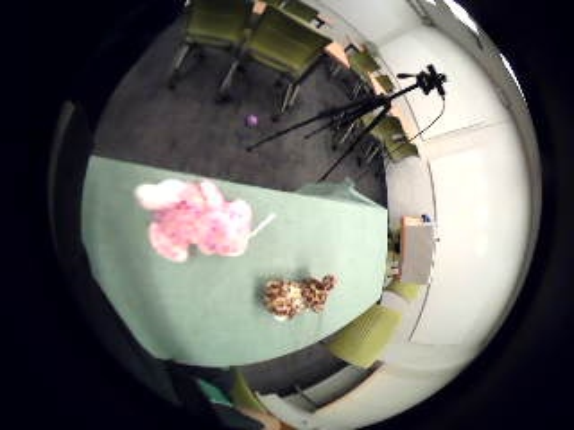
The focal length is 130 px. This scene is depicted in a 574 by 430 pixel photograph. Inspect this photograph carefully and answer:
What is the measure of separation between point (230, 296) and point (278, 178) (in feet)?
3.222

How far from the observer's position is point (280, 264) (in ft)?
0.875

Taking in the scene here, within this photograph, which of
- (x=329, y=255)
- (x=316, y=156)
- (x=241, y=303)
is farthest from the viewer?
(x=316, y=156)

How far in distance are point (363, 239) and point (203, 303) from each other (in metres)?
0.502

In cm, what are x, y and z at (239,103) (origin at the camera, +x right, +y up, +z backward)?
(-45.8, 92.0, -95.4)

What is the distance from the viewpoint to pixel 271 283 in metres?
0.241

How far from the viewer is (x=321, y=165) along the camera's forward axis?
137.4 cm

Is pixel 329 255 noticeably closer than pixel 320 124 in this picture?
Yes

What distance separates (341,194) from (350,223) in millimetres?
238

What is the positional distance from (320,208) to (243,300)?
27.0 cm

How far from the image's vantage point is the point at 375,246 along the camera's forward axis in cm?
51.4

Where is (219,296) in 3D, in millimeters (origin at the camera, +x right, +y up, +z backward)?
(-126, -159, -193)

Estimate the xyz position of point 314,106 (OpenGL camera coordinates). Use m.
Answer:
(0.296, 1.276, -1.449)

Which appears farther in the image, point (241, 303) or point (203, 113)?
point (203, 113)

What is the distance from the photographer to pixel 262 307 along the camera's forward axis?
0.231m

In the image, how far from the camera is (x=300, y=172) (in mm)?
1218

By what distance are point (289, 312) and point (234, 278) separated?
0.125m

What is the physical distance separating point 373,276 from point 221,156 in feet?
3.820

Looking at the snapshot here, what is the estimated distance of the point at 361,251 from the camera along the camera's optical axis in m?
0.440

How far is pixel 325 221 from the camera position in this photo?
34.9cm

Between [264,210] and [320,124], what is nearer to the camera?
[264,210]

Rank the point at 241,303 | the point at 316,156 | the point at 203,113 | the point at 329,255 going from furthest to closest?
the point at 316,156 > the point at 203,113 > the point at 329,255 > the point at 241,303

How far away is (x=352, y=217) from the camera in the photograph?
41.9 centimetres
